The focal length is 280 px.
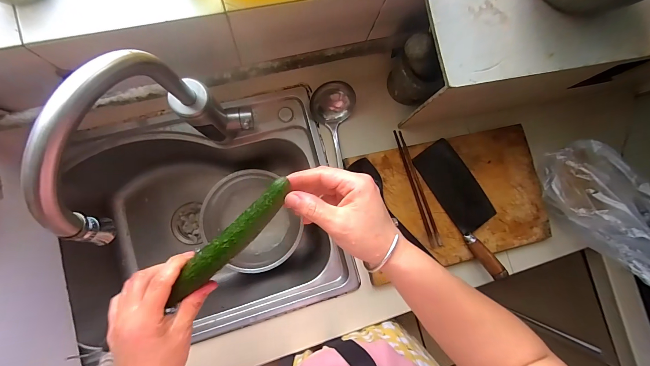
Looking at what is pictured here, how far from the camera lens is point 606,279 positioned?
0.663 meters

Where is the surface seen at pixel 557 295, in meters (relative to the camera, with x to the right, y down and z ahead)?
(0.658, 0.318, 0.803)

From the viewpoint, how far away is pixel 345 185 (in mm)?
274

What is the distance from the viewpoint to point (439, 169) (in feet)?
1.998

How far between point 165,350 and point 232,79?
369 millimetres

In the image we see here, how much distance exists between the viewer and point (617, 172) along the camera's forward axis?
1.949ft

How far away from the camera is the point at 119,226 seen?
71.5cm

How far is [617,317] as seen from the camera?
0.665 metres

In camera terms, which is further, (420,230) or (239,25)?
(420,230)

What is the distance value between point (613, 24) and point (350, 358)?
2.164ft

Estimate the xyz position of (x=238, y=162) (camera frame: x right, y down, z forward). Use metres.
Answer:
(-0.230, -0.053, 0.760)

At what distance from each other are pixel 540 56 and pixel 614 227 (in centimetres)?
32.5

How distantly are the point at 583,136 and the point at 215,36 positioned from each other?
3.264 ft

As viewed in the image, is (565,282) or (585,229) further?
(565,282)

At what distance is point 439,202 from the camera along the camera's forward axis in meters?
0.604

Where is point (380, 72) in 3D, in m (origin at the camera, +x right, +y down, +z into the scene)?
(0.119, -0.237, 0.611)

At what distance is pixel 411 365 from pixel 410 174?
334 mm

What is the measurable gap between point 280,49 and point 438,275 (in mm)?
485

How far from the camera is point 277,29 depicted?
0.529 metres

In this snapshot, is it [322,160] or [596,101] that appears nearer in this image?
[322,160]

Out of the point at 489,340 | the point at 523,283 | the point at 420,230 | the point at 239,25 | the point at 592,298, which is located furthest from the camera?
the point at 523,283

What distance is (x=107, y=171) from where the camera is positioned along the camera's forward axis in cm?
68.1

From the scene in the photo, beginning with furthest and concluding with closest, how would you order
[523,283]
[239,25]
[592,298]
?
1. [523,283]
2. [592,298]
3. [239,25]
